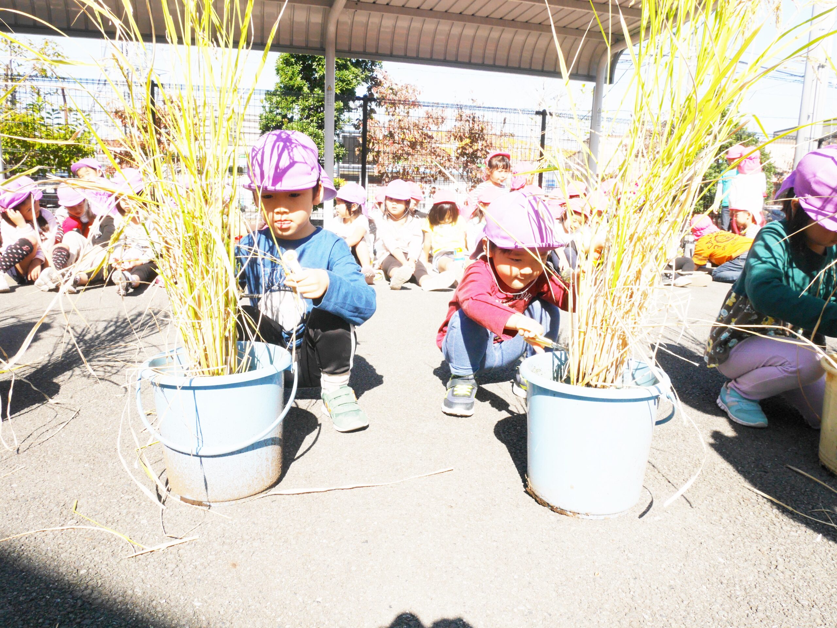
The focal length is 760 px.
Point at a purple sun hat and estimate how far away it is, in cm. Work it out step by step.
Location: (287, 164)
Opposite edges: (250, 154), (333, 183)
Span in the image = √((333 - 250)² + (183 - 154)²) = 88 px
True span ≈ 18.6 cm
Distance = focal length × true span / span in the image = 760 × 18.6 / 88 = 160.6 cm
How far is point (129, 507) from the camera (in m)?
1.40
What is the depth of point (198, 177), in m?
1.33
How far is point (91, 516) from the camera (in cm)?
136.7
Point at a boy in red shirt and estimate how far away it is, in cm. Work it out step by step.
Location: (501, 298)
Opposite edges: (461, 416), (538, 198)
Span in the image = √((538 - 461)² + (416 - 198)²) = 231 px
True span ≈ 53.3 cm
Distance = focal length × true span / span in the image = 760 × 53.3 / 231 = 175.4 cm
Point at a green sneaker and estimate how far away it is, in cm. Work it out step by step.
Location: (344, 410)
Opposite edges: (324, 390), (360, 429)
Span in the image = √((360 - 324)² + (429 - 390)²) = 53 px
True span ≈ 12.0 cm
Distance = focal length × true span / span in the image = 760 × 12.0 / 53 = 172.1 cm
